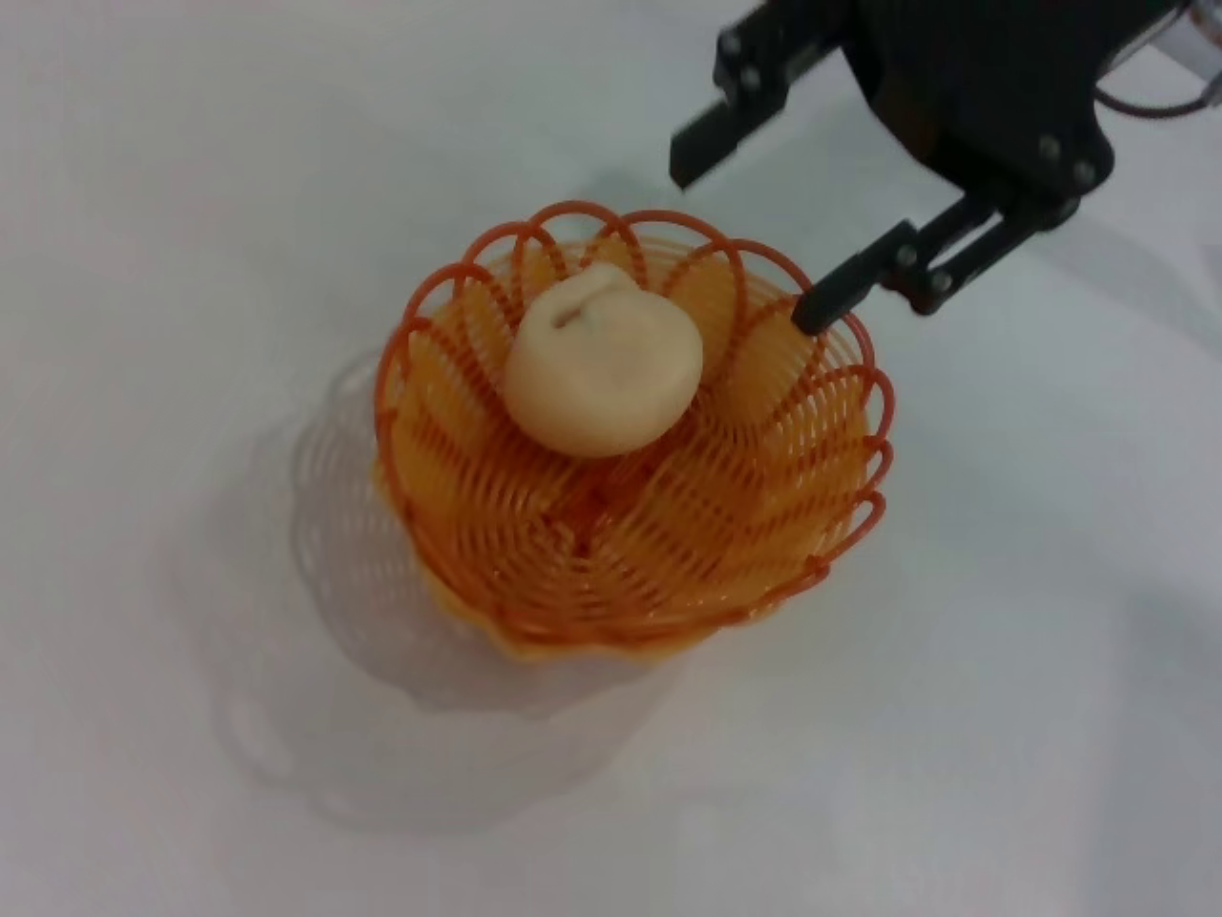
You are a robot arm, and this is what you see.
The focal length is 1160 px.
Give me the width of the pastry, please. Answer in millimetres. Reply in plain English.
It's about 52 millimetres across.

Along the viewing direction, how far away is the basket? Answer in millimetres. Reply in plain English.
Roughly 304 millimetres.

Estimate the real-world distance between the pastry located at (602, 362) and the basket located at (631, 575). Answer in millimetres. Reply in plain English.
Looks like 58 millimetres.

